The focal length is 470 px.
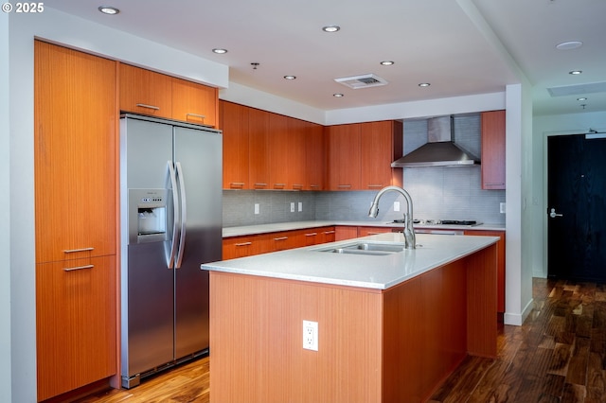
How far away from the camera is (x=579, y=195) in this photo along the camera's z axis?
6.91 m

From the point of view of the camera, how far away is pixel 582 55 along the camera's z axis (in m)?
3.94

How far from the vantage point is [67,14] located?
278 centimetres

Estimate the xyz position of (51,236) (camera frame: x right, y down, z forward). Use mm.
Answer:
(-1441, 204, 2721)

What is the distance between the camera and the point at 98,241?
297 cm

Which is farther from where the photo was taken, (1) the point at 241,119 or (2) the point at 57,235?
(1) the point at 241,119

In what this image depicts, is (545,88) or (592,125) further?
(592,125)

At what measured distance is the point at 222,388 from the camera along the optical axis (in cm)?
235

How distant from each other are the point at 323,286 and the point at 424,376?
45.4 inches

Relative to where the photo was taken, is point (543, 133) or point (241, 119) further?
point (543, 133)

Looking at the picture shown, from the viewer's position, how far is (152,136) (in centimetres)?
323

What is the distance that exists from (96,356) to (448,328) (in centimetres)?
230

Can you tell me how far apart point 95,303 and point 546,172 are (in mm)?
6517

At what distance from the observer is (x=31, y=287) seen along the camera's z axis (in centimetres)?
260

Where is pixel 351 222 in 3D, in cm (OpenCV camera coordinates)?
(59, 26, 578)

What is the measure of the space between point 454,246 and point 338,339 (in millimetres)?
1356

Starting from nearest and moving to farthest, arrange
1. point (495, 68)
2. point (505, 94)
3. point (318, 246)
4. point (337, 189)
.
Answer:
1. point (318, 246)
2. point (495, 68)
3. point (505, 94)
4. point (337, 189)

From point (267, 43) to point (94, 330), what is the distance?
2240 millimetres

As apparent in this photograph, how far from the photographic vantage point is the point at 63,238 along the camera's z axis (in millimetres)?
2783

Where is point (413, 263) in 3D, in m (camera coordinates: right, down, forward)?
(0.54, 0.30, 2.32)

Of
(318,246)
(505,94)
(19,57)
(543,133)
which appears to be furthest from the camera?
(543,133)

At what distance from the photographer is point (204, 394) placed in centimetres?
296

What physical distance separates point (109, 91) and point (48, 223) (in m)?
0.93
